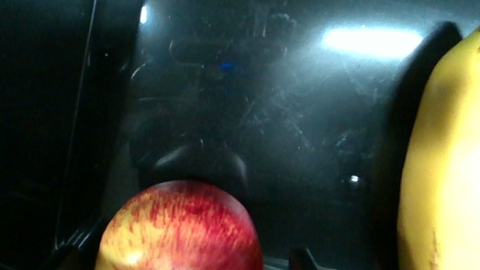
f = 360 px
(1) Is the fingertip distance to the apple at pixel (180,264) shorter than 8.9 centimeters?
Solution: Yes
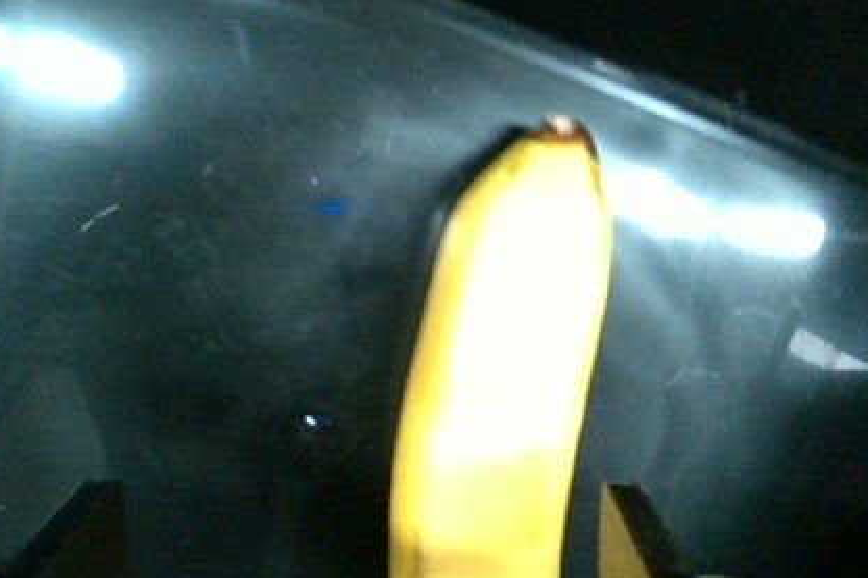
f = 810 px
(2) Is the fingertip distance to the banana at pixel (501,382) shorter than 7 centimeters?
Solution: Yes
